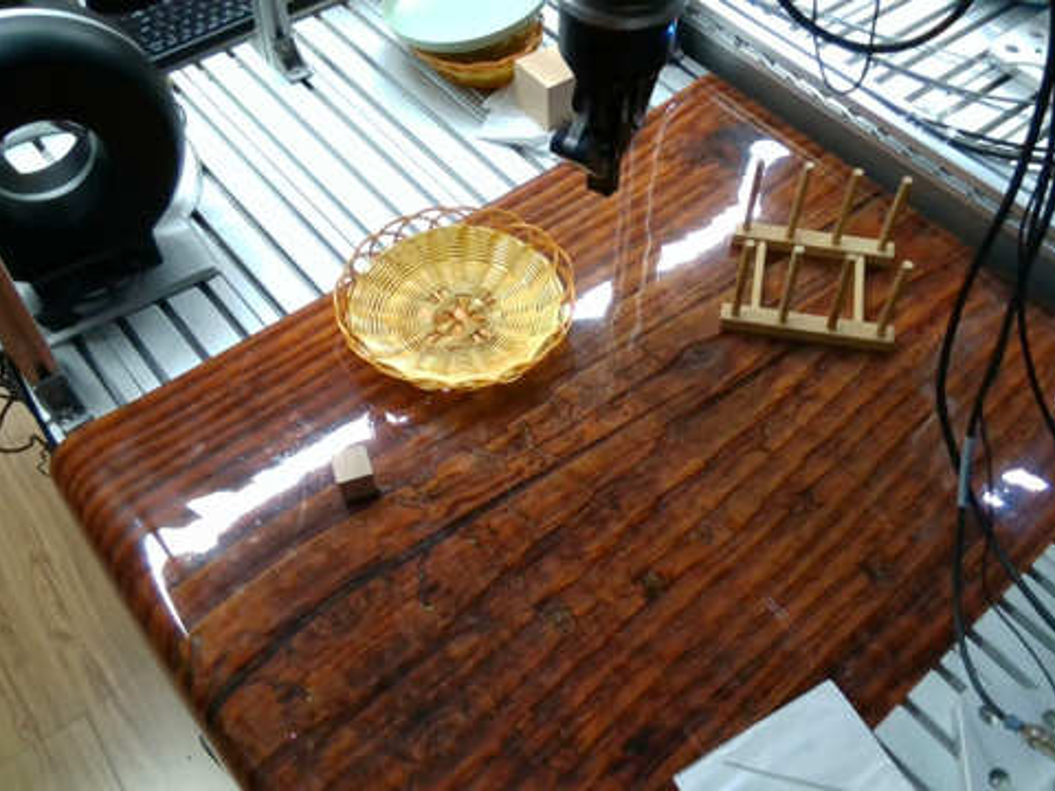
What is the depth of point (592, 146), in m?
0.67
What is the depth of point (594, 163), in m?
0.69
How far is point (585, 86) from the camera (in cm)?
65.0
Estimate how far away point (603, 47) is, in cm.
62.1
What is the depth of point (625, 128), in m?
0.70
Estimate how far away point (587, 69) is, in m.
0.64
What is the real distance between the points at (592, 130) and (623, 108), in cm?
4.0
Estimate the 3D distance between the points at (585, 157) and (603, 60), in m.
0.07
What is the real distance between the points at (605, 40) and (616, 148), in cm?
11.0
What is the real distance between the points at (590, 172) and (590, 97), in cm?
9.1
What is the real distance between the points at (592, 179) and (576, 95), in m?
0.10
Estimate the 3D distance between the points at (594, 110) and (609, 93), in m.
0.02
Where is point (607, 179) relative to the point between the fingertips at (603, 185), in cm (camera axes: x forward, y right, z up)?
-1.9, 0.3, 0.1
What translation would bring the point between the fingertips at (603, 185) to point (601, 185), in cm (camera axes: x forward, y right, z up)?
-2.0, -0.2, -0.4
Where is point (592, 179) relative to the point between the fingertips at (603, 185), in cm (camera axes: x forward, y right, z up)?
-2.0, -0.9, 0.1
